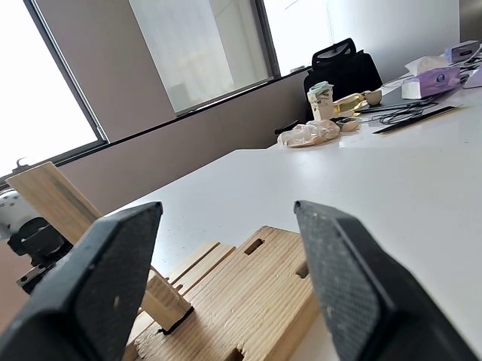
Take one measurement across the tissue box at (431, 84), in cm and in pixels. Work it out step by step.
Real size ≈ 6.9 cm
Opposite edges: (427, 71), (434, 94)
Size in pixels = √((434 - 427)² + (94 - 71)²) = 24 px
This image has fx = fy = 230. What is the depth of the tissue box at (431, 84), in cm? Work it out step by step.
Depth = focal length × real size / size in pixels = 230 × 6.9 / 24 = 66.1 cm
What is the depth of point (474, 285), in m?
0.19
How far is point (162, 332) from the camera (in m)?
0.22
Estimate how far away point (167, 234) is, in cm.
49.4
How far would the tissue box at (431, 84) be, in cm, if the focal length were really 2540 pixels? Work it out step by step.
Depth = focal length × real size / size in pixels = 2540 × 6.9 / 24 = 730.2 cm
